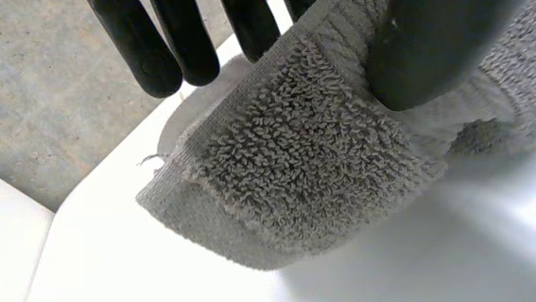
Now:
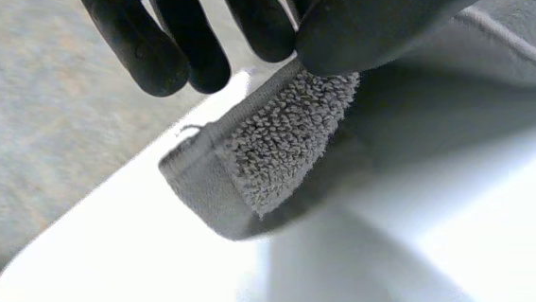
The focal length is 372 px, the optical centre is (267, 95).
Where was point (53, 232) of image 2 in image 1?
[95, 175]
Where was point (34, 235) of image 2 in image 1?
[80, 178]
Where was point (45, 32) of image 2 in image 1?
out of view
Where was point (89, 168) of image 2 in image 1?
[119, 117]
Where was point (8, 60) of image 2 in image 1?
[32, 22]
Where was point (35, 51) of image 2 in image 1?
[55, 12]
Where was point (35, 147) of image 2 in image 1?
[69, 101]
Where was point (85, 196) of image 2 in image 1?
[119, 142]
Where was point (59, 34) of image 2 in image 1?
out of view
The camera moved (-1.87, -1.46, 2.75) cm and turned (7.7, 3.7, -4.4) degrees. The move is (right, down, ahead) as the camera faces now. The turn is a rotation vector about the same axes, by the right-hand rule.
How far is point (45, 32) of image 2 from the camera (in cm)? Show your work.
In image 1: out of view, so can't triangulate
Estimated depth ≈ 52.7 cm
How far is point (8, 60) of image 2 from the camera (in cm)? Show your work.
In image 1: (32, 22)
Lens distortion: small
Corrected for the turn = (32, 22) rotated by (-7.7, -3.7, 4.4) degrees = (7, 52)
Shift in y = 52 − 60 = -8 px, too small to triangulate
Estimated depth ≈ 51.3 cm
